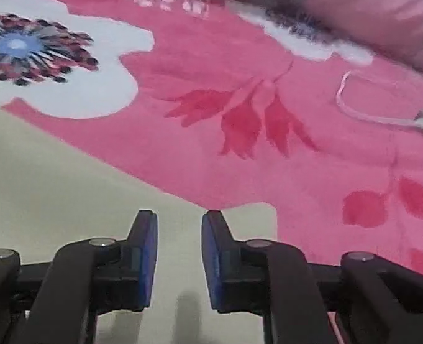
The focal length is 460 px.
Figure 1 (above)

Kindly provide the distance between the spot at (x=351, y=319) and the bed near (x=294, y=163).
~11.7 inches.
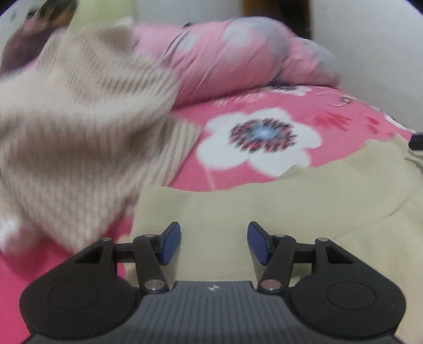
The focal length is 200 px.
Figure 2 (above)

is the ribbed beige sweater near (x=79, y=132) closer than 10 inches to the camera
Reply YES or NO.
YES.
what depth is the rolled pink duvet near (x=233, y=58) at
~17.5 inches.
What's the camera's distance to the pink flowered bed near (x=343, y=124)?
~16.3 inches.
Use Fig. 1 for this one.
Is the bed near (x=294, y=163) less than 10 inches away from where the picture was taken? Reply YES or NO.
NO.
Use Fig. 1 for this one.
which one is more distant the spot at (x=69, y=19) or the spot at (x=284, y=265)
The spot at (x=69, y=19).
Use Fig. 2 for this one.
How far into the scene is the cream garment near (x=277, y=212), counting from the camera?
~6.3 inches.
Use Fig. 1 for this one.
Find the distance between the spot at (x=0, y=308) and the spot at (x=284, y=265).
~2.2 inches.
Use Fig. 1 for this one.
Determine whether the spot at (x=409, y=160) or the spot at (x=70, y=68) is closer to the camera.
The spot at (x=70, y=68).
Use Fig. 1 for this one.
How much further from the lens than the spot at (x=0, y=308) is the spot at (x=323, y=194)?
~11.1 inches.
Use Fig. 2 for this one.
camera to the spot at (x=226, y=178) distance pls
~10.7 inches.
